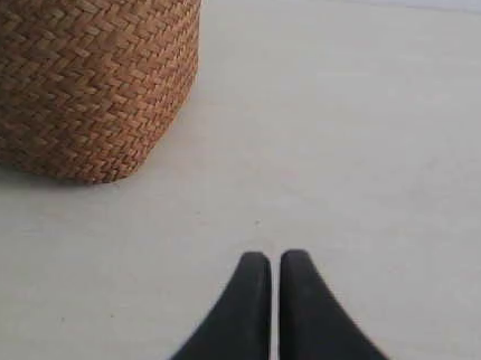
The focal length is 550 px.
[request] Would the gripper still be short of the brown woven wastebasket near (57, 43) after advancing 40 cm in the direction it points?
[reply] Nope
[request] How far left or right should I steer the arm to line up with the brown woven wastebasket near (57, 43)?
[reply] 11.4 cm to the left or so.
